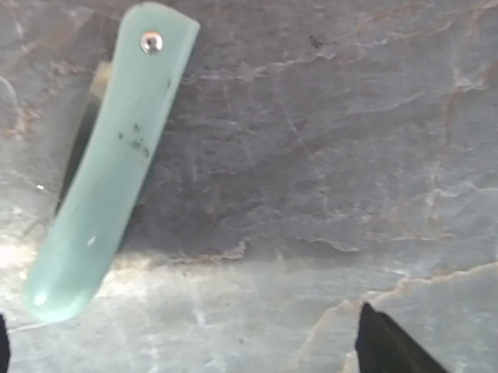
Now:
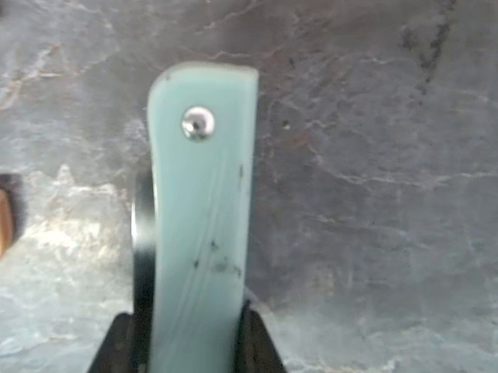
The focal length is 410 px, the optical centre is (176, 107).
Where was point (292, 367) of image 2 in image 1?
[157, 264]
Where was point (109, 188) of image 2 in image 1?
out of view
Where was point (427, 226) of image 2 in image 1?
[253, 114]
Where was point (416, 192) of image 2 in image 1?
[239, 85]
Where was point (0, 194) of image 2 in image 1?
out of view
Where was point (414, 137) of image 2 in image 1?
[230, 36]
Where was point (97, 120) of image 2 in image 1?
out of view
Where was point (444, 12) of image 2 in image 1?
out of view
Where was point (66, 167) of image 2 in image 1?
out of view
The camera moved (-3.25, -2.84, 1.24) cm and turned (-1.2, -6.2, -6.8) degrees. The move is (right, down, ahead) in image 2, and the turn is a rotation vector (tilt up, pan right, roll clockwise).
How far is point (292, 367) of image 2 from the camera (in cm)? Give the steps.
Match in image 1: (157, 264)
Lens distortion: small, but non-square pixels can throw off triangulation
Depth by eye ~ 12.3 cm
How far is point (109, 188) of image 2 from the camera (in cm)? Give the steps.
Match in image 1: out of view, so can't triangulate
Depth by eye ~ 12.0 cm
